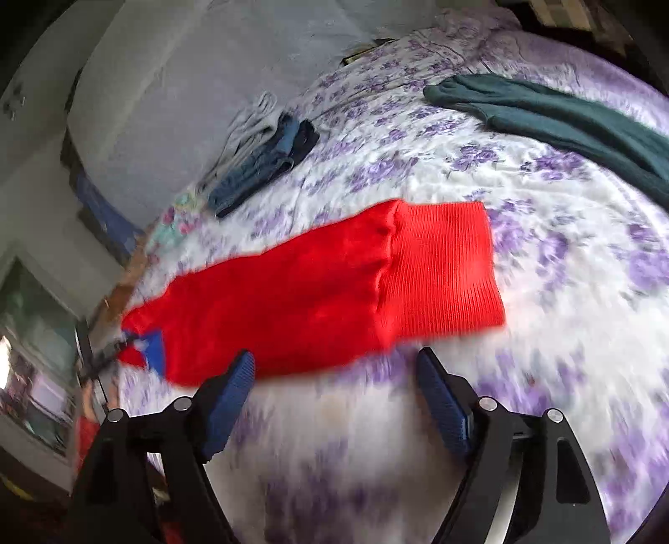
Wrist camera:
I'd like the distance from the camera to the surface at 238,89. About 0.656 m from the camera.
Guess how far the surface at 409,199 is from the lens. That's 0.181 m.
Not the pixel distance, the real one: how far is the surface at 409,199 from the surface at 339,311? That's roughly 0.107 m.
